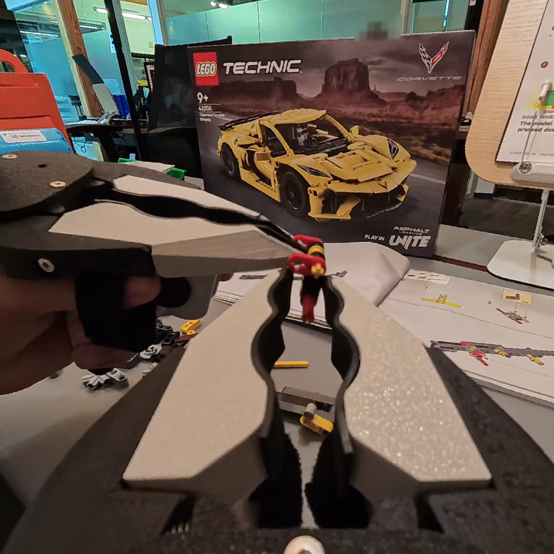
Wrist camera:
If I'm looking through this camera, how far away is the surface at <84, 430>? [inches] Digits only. 10.0
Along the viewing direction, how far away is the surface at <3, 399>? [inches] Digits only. 11.3
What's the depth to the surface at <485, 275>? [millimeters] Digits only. 447
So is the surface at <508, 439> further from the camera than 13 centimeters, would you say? no
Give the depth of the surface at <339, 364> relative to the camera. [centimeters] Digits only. 10.4
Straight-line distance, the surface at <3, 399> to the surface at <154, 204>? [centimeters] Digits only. 22.7
